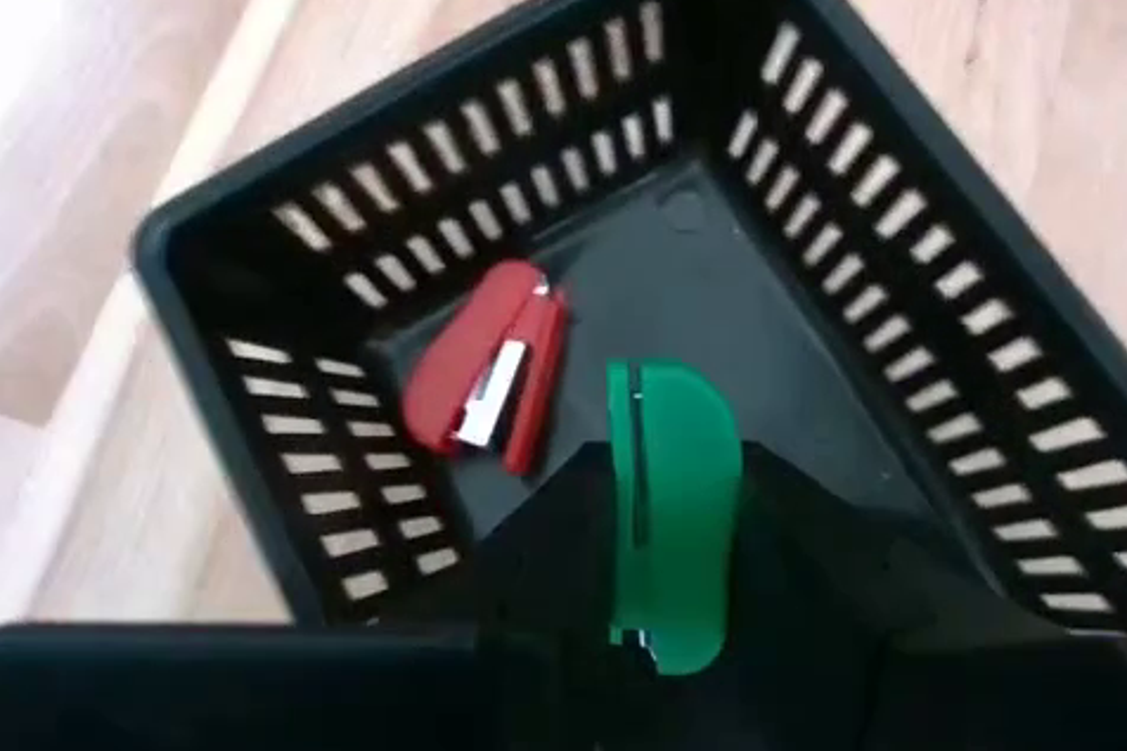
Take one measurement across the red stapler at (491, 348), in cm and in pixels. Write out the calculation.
Physical size ~ 3.8 cm
Opposite edges: (463, 442), (519, 260)
Size in the image = sqrt((519 - 463)**2 + (442 - 260)**2) = 190 px
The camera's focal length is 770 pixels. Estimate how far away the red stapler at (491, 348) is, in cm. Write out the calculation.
Depth = focal length * physical size / size in the image = 770 * 3.8 / 190 = 15.4 cm
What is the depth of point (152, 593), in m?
0.152
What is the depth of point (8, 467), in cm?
15.9
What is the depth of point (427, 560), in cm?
13.4
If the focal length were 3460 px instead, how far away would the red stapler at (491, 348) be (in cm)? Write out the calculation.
Depth = focal length * physical size / size in the image = 3460 * 3.8 / 190 = 69.2 cm
